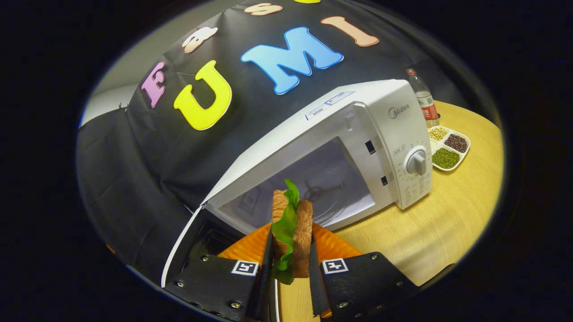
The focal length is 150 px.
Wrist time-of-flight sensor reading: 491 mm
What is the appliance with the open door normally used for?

Heating food

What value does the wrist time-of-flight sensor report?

491 mm

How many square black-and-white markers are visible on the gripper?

There are two square markers on the gripper.

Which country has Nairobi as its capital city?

Nairobi is the capital city of Kenya.

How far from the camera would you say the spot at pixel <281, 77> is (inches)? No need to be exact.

In camera coordinates, the spot at pixel <281, 77> has a depth of 17 in.

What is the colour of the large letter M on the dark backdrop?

Blue

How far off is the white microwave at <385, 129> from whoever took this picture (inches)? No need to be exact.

The white microwave at <385, 129> has a depth from the camera of 5 in.

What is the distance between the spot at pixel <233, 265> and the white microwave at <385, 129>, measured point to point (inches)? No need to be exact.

The spot at pixel <233, 265> and the white microwave at <385, 129> sit about 8 in from each other.

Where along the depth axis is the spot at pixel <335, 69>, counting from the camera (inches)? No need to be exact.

The camera is separated from the spot at pixel <335, 69> by 16 in.

